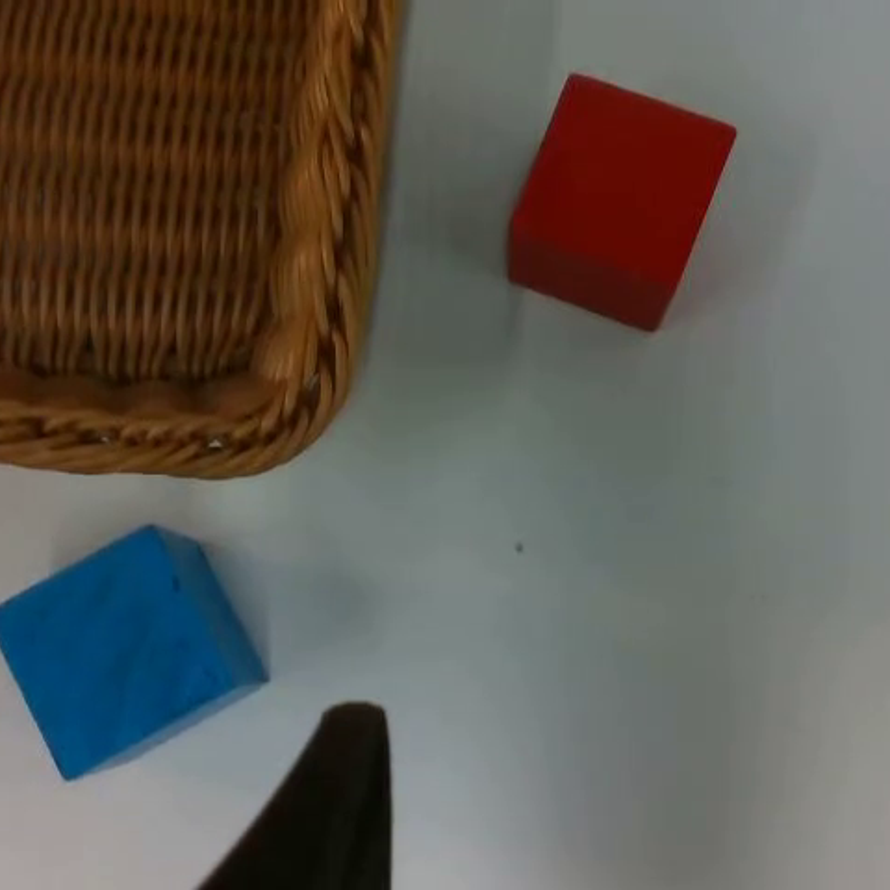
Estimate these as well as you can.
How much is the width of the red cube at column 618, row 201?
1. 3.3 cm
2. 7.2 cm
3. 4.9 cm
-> 3. 4.9 cm
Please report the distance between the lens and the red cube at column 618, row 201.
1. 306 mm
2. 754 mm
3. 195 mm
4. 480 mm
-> 1. 306 mm
